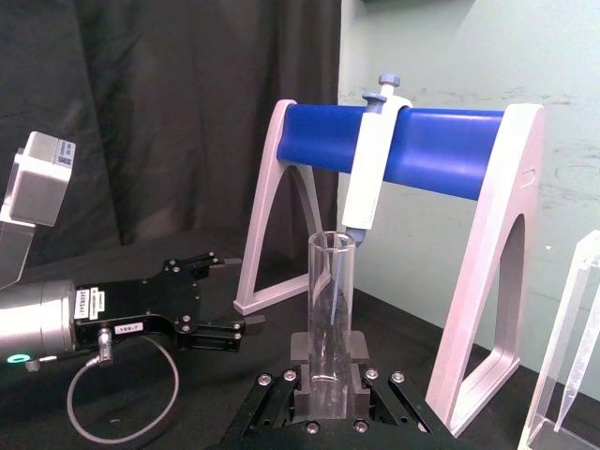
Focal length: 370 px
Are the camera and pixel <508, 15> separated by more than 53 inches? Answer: No.
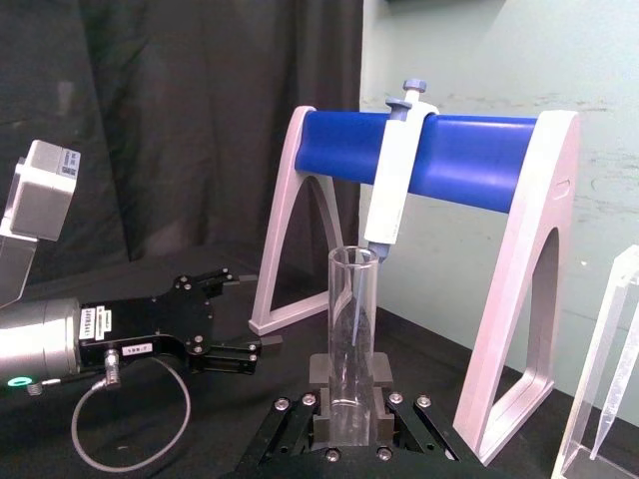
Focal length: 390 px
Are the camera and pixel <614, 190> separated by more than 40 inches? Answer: No.
